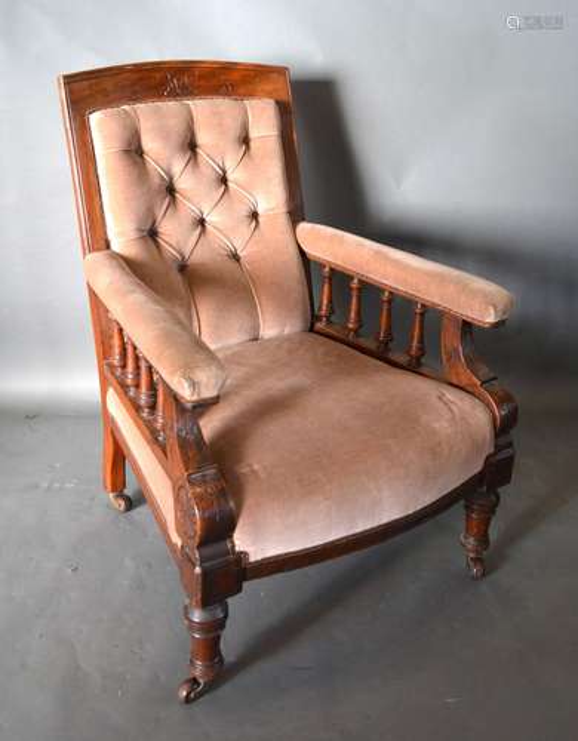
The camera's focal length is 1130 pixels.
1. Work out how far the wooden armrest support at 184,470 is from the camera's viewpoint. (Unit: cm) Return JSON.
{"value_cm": 156}
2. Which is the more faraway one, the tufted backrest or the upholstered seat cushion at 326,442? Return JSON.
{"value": "tufted backrest"}
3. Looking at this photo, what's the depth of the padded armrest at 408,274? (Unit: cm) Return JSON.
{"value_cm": 182}
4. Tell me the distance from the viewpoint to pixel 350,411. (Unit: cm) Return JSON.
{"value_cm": 173}
